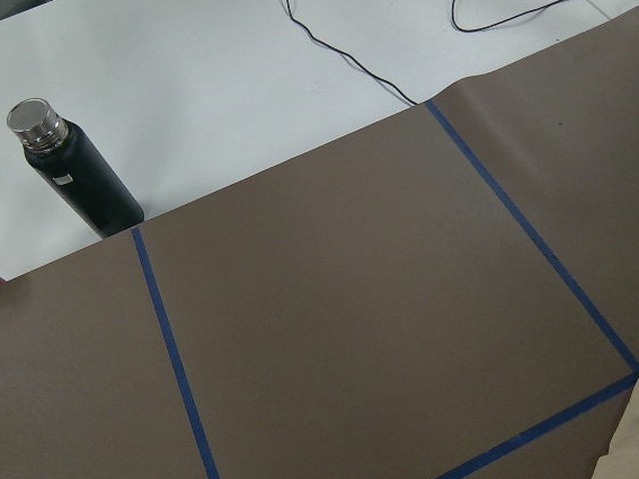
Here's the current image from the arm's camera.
Estimate how far from the lens pixel (583, 68) is. Use a full sentence.
Pixel (583, 68) is at a depth of 675 mm.
Checking: how far is pixel (285, 46) from my camera right now? Use a full sentence.
The image puts pixel (285, 46) at a depth of 919 mm.
Find the depth of pixel (364, 387). Use a full sentence.
The camera is separated from pixel (364, 387) by 507 mm.
Tell me the distance from the camera to pixel (369, 349). Use a full sentence.
Pixel (369, 349) lies at roughly 525 mm from the camera.
How far apart are pixel (583, 68) and pixel (89, 338) in real space, point to point? Use a full sentence.
The direct distance between pixel (583, 68) and pixel (89, 338) works out to 682 mm.
Give the depth of pixel (298, 304) relative to the camera. Use a full sentence.
The depth of pixel (298, 304) is 559 mm.
distance pixel (369, 349) and pixel (364, 387)
Use a full sentence.
Pixel (364, 387) lies at a distance from pixel (369, 349) of about 38 mm.
